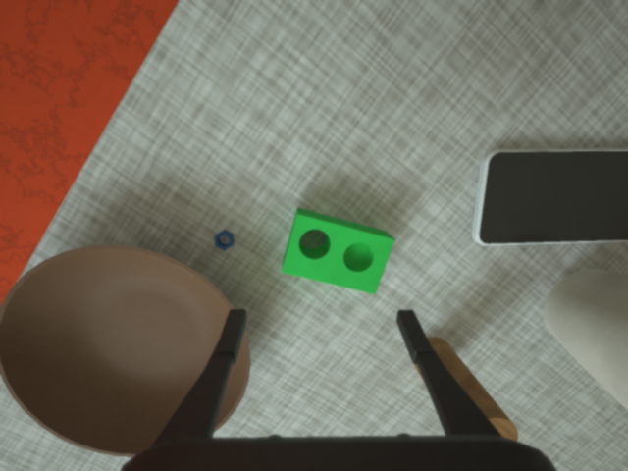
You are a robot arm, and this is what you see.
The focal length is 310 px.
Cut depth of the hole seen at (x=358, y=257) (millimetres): 9
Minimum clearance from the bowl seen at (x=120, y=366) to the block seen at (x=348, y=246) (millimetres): 40
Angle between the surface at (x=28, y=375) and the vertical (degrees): 38
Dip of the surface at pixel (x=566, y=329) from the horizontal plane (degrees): 79
